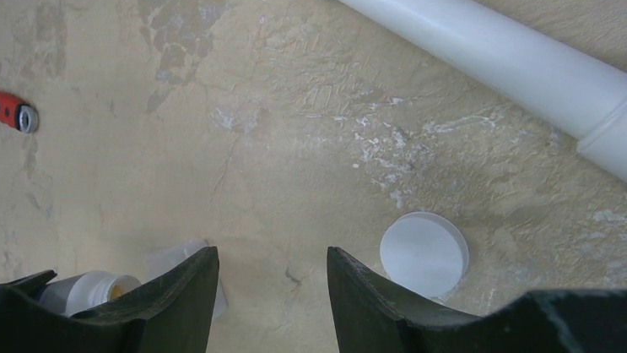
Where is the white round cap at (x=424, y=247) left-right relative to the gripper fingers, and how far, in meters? right by 0.073
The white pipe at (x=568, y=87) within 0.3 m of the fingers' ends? Yes.
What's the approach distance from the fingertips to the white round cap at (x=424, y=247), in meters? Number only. 0.014
